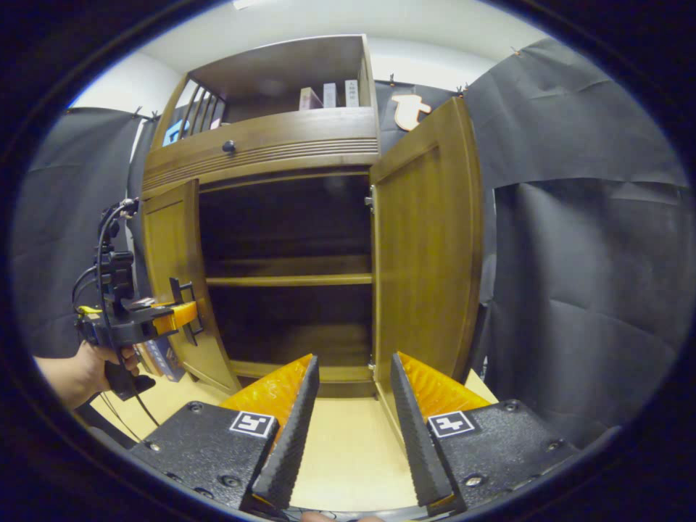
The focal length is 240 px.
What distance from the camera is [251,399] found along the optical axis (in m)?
0.082

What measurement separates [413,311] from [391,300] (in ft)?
0.290

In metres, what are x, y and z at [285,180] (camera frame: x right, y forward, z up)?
(-0.117, 0.399, 0.170)

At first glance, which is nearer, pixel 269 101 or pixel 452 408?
pixel 452 408

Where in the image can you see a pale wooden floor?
[344, 449]

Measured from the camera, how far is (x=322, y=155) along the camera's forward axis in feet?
1.208

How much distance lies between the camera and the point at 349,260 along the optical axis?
0.580m

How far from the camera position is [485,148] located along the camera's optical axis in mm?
789

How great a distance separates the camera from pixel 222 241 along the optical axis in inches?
27.49

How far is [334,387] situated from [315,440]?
175 millimetres

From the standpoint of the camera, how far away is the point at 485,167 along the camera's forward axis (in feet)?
2.679

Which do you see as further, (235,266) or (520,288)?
(520,288)

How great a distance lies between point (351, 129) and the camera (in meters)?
0.362

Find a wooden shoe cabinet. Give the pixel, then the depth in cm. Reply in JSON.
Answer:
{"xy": [283, 146], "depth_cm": 36.6}

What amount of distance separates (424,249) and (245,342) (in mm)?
691

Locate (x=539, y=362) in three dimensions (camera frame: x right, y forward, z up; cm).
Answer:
(66.6, 52.3, -39.5)

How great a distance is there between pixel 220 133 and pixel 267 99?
0.537 m

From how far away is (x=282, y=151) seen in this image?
1.205ft

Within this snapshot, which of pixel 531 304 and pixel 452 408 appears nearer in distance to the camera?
pixel 452 408
